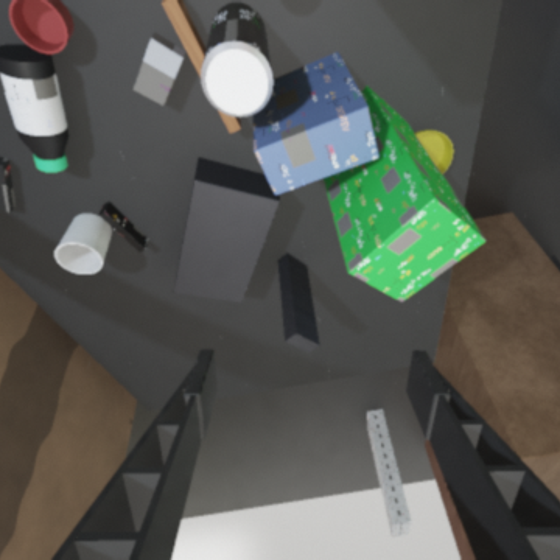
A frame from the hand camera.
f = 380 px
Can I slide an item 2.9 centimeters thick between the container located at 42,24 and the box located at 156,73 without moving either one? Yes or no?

Yes.

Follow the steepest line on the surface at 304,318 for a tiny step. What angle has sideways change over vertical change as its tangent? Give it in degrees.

0°.

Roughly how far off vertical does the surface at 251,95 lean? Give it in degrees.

90°.

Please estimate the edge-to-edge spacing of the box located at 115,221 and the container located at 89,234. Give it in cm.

1.5 centimeters.

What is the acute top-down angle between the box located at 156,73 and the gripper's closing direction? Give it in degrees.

58°.

